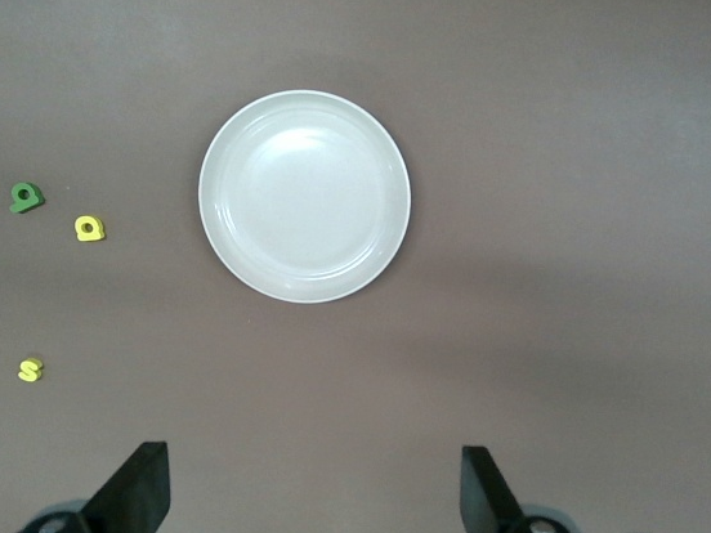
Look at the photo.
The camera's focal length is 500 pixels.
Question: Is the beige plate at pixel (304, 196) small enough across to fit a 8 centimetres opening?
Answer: No.

